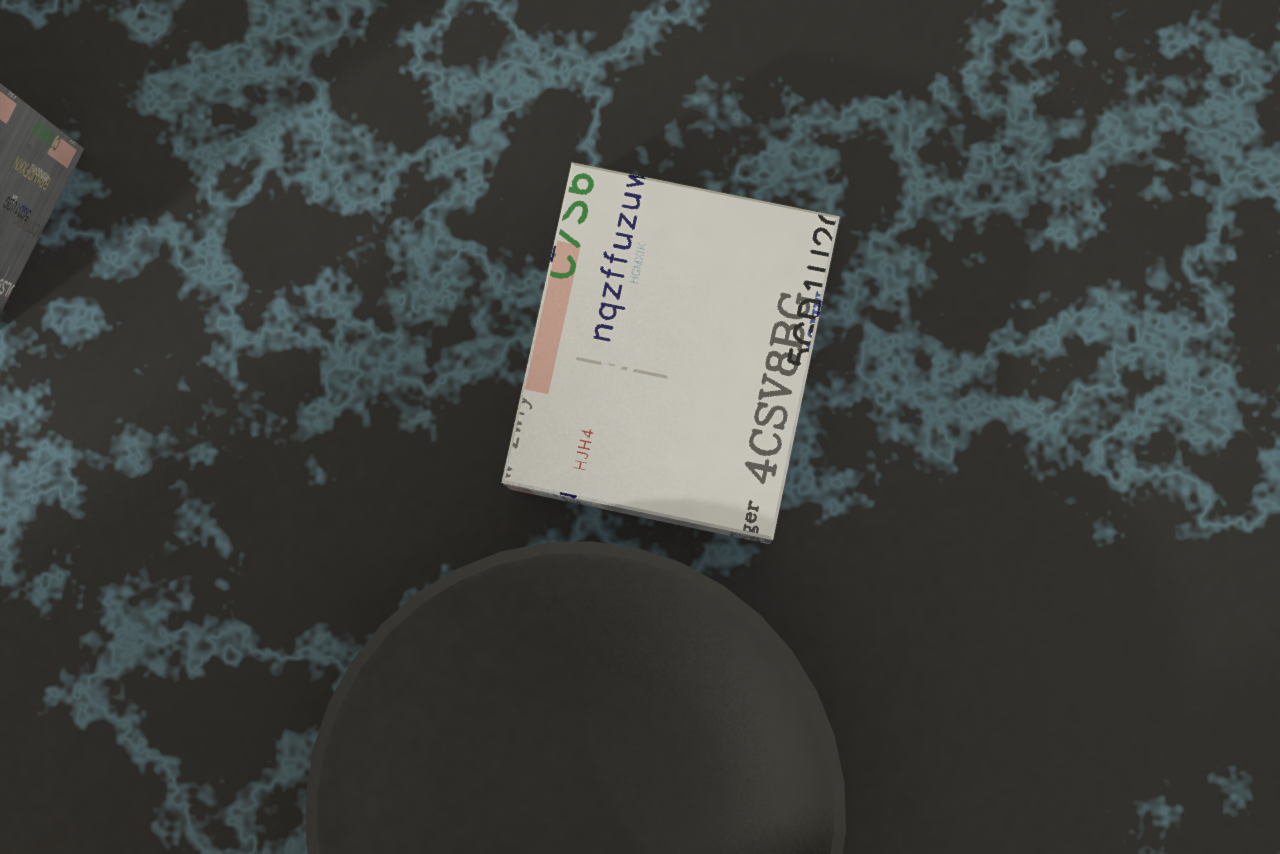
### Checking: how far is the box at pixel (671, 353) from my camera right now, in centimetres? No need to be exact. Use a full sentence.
The distance from the camera to the box at pixel (671, 353) is 55 centimetres.

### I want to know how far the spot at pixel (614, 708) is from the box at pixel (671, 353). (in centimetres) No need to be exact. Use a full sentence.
The distance separating the spot at pixel (614, 708) and the box at pixel (671, 353) is roughly 10 centimetres.

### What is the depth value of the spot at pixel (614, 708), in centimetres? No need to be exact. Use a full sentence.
The distance between the lens and the spot at pixel (614, 708) is 56 centimetres.

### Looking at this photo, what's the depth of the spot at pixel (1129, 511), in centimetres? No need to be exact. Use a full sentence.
The camera is separated from the spot at pixel (1129, 511) by 57 centimetres.

